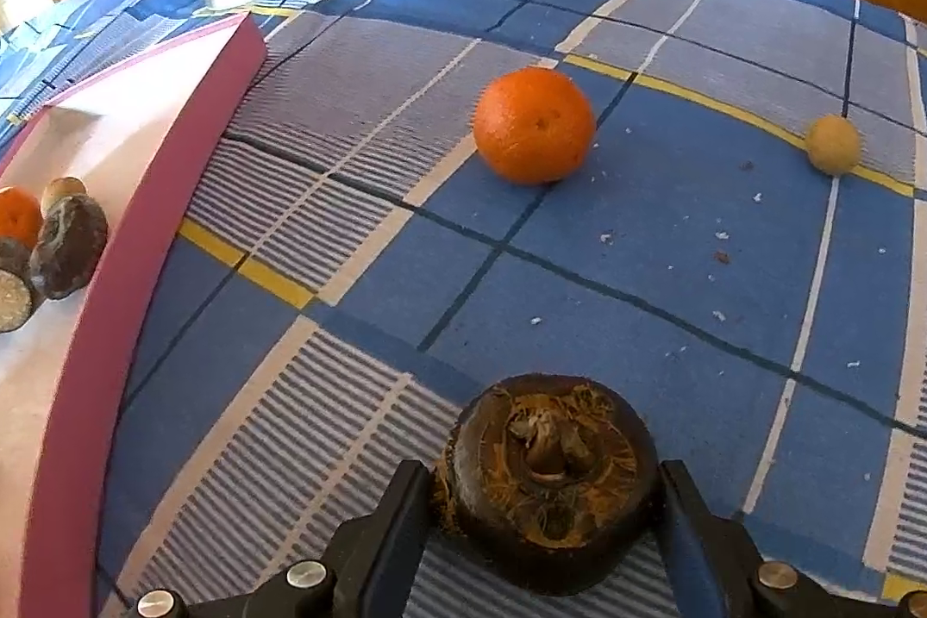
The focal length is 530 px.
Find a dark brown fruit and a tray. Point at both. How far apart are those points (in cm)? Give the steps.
Dark brown fruit: at (548, 481), depth: about 9.9 cm
Tray: at (170, 88), depth: about 23.1 cm
Difference across the image: about 27.7 cm
Depth difference = 23.1 - 9.9 = 13.2 cm
Total distance = sqrt(difference across the image^2 + depth difference^2) = sqrt(27.7^2 + 13.2^2) = 30.7 cm
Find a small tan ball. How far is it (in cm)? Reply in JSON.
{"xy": [831, 142], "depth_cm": 17.1}
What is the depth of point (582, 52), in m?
0.222
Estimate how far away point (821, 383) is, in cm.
13.7
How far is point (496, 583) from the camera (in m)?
0.112
